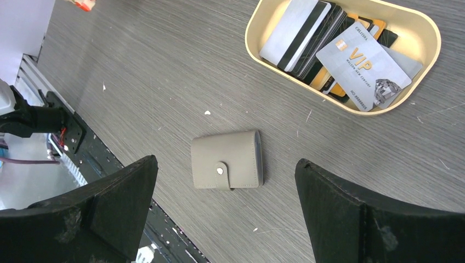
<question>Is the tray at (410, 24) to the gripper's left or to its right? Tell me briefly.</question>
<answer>Right, that's it.</answer>
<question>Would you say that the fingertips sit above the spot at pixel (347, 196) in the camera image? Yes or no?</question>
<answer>Yes.</answer>
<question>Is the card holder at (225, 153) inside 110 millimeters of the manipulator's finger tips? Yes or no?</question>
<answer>no</answer>
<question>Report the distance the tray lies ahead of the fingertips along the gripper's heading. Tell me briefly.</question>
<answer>Around 142 millimeters to go.</answer>
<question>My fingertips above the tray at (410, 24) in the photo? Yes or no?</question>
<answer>No.</answer>
